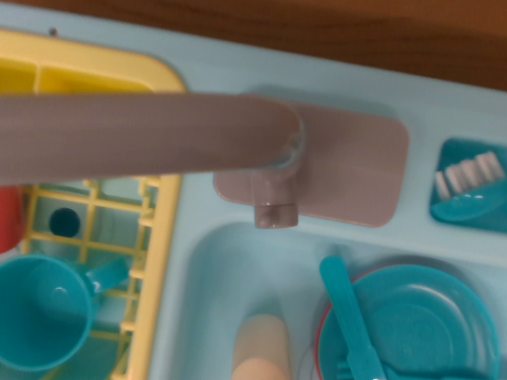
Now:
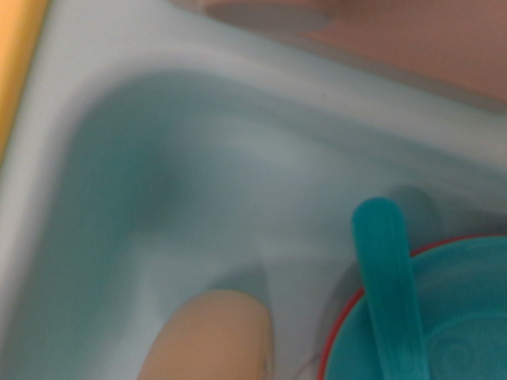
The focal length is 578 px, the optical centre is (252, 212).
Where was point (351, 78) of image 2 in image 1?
[306, 220]
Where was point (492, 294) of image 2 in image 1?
[396, 296]
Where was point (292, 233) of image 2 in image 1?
[289, 279]
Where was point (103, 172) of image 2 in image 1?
[197, 269]
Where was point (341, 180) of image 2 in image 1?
[310, 247]
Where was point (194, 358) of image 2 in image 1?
[257, 348]
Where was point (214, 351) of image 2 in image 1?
[264, 344]
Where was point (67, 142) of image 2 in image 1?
[188, 262]
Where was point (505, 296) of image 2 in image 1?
[403, 296]
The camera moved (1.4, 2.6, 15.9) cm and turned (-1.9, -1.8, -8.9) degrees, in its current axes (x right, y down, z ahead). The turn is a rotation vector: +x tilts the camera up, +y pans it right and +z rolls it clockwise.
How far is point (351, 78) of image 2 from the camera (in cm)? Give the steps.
Same point in image 1: (306, 220)
Lens distortion: small
With the camera's turn undone = (306, 220) rotated by (1.9, 1.8, 8.9) degrees = (324, 211)
Parallax in y = 211 − 78 = 133 px
Pixels from centre = 211 − 212 = -1 px
Depth = (focal length × move down − pixels from centre × move ahead) ÷ parallax = (578 × 2.6 − (-1) × 15.9) ÷ 133 = (1502.8 − (-15.9)) ÷ 133 = 1518.7 ÷ 133 = 11.4 cm
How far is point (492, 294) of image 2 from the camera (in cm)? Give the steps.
Same point in image 1: (396, 296)
Lens distortion: small
With the camera's turn undone = (396, 296) rotated by (1.9, 1.8, 8.9) degrees = (401, 300)
Parallax in x = 401 − 492 = -91 px
Pixels from centre = 401 − 252 = 149 px
Depth = (focal length × move right − pixels from centre × move ahead) ÷ parallax = (578 × 1.4 − 149 × 15.9) ÷ (-91) = (809.2 − 2369.1) ÷ (-91) = -1559.9 ÷ (-91) = 17.1 cm
